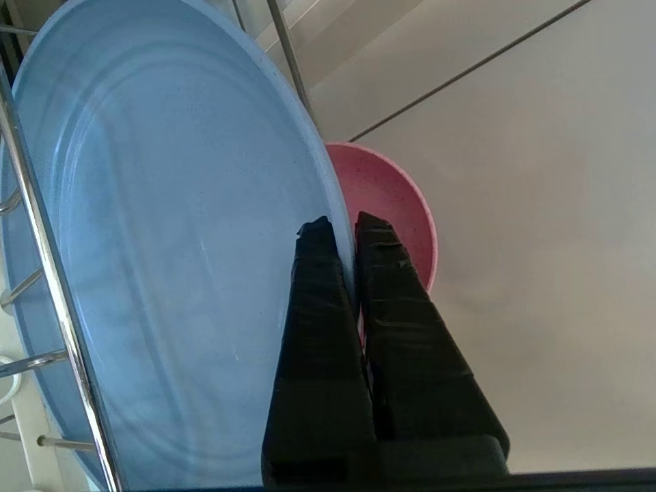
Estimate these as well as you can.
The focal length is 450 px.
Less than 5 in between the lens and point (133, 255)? no
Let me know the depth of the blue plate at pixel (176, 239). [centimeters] About 18.6 cm from the camera.
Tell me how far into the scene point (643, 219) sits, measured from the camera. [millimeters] Around 277 mm.
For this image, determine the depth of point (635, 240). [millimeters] The camera is 282 mm from point (635, 240).
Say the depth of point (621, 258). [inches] The depth is 11.4 in.
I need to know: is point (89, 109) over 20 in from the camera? no
